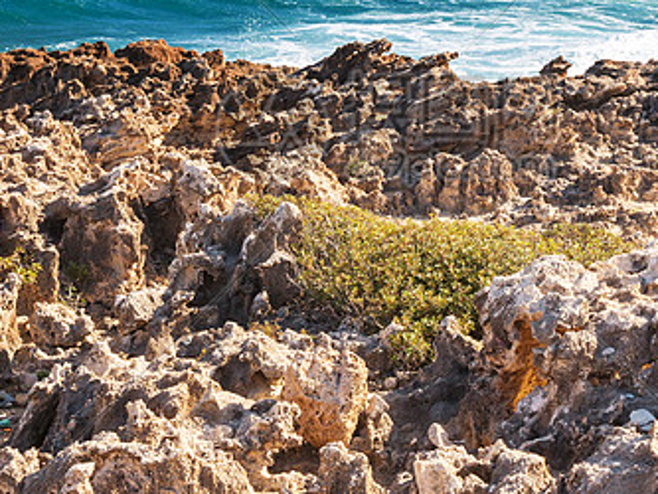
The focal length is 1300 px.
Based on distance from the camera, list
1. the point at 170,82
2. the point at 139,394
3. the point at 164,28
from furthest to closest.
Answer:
the point at 164,28 > the point at 170,82 > the point at 139,394

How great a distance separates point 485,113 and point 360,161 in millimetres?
1218

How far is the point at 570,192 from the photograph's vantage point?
9.35 meters

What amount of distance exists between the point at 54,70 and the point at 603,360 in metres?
8.76

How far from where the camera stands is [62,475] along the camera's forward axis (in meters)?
4.51

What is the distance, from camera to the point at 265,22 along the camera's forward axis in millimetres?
29159

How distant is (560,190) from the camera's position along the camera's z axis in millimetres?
9412

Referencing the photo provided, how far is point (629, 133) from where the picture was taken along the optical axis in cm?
1065

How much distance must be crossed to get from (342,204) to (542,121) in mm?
2450

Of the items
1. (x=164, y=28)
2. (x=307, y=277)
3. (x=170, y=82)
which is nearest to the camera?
(x=307, y=277)

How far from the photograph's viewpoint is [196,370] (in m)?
5.39

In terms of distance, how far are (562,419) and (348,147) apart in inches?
217

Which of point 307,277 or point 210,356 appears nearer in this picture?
point 210,356

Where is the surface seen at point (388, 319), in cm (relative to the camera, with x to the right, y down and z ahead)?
(31, 37, 682)

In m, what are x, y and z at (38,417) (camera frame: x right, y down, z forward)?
(-1.20, 0.70, 5.51)

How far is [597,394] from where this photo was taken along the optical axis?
16.4 feet

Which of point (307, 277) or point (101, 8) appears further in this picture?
point (101, 8)

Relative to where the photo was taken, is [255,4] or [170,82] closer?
[170,82]

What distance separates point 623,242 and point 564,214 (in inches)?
36.4

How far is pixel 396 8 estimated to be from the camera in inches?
1212

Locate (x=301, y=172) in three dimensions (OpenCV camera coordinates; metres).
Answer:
(-0.19, -0.52, 8.99)

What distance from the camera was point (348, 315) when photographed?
22.6 feet

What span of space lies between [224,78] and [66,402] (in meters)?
8.15
